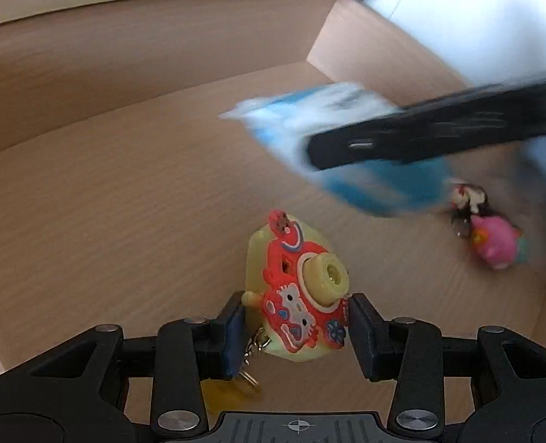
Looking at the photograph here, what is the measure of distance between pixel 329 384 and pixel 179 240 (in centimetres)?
11.9

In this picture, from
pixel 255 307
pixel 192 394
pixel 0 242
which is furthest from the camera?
pixel 0 242

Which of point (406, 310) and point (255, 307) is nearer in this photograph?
point (255, 307)

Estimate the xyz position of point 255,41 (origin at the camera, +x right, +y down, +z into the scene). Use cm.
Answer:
(-1.8, -16.8, 35.3)

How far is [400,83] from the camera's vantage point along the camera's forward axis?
380 mm

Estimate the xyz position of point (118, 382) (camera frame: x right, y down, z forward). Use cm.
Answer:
(-3.6, 3.7, 8.4)

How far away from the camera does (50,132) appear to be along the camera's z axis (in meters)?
0.250

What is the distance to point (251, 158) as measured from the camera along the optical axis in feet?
0.988

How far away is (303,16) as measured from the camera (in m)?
0.368

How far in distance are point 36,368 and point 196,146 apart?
23.4 cm

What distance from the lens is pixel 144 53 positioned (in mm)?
273

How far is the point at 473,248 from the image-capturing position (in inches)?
12.84

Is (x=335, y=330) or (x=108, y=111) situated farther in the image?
(x=108, y=111)

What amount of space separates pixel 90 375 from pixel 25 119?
23.0 cm

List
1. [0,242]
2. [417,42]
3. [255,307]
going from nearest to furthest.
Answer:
[255,307]
[0,242]
[417,42]

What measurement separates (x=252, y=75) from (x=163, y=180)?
17.3 cm

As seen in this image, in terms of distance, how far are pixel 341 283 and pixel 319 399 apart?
98mm

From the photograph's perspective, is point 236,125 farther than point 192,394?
Yes

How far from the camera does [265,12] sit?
32.7 centimetres

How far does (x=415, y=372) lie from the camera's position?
7.5 centimetres

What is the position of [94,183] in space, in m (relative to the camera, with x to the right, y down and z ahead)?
(-0.113, -0.023, 0.238)

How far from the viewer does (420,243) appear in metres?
0.309

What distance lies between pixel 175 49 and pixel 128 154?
9.6 cm
